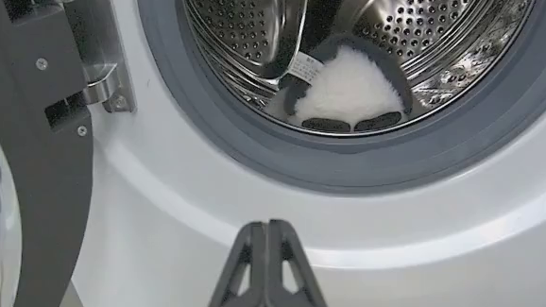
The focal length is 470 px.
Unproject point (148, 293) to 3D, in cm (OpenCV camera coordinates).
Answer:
(-13.9, 15.5, 49.3)

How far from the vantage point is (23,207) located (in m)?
0.309

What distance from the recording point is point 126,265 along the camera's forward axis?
1.546 feet

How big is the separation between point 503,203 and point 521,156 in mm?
49

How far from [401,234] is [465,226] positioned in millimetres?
59

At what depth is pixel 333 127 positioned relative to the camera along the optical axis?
20.18 inches

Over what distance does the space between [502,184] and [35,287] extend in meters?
0.400

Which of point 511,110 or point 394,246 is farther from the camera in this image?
point 394,246

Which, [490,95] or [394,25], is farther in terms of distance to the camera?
[394,25]

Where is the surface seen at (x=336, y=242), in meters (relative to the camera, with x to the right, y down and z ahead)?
(0.062, 0.090, 0.460)

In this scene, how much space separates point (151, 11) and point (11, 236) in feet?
0.625

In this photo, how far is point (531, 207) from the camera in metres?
0.418

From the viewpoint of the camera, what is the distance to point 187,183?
435 millimetres

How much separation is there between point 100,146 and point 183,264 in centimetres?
15.2

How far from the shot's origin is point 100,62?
0.368 m

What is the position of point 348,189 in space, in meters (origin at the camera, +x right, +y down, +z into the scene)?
(0.069, 0.034, 0.432)

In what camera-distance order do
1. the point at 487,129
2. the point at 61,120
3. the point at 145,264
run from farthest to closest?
the point at 145,264 → the point at 487,129 → the point at 61,120

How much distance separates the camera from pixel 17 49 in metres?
0.286

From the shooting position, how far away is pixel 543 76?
1.195ft

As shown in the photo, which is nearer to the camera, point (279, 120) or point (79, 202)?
point (79, 202)

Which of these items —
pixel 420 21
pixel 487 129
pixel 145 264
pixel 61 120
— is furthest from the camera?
pixel 420 21

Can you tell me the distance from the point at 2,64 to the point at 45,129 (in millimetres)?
52

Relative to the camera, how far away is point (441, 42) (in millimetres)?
714
